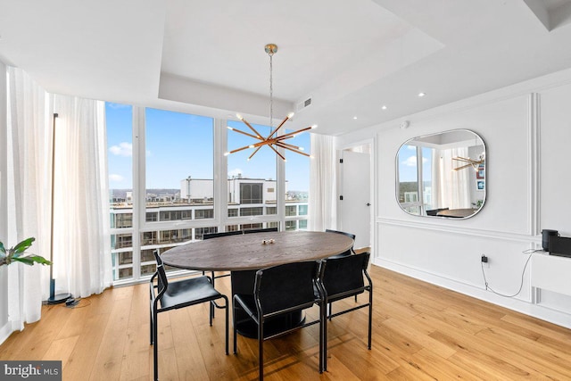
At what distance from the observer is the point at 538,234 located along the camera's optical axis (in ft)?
8.23

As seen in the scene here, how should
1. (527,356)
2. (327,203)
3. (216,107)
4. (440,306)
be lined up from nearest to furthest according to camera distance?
1. (527,356)
2. (440,306)
3. (216,107)
4. (327,203)

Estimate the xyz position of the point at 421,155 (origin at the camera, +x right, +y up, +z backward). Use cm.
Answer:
(203, 52, -366)

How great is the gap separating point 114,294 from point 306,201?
11.1 ft

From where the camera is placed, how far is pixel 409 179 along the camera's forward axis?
149 inches

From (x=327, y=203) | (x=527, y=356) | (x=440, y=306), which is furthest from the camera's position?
(x=327, y=203)

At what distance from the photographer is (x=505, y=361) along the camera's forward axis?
187 cm

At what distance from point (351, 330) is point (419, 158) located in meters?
2.66

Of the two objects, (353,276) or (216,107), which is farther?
(216,107)

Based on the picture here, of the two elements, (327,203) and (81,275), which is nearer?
(81,275)

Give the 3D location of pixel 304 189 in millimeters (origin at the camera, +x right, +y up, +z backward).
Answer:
(386, 18, -4934)

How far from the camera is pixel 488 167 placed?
291 centimetres

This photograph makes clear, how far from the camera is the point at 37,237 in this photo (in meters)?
2.49

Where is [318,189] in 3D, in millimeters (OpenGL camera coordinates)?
(646, 18, -4859)

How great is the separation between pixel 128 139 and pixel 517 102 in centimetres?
477

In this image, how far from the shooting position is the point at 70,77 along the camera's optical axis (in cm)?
244

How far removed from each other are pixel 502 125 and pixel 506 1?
172 cm

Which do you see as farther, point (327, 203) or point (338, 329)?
point (327, 203)

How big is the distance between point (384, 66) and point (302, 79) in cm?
111

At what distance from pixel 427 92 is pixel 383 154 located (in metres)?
1.45

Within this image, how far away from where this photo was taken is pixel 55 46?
1.93 meters

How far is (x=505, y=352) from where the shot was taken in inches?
78.0

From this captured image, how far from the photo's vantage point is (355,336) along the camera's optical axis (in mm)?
2195
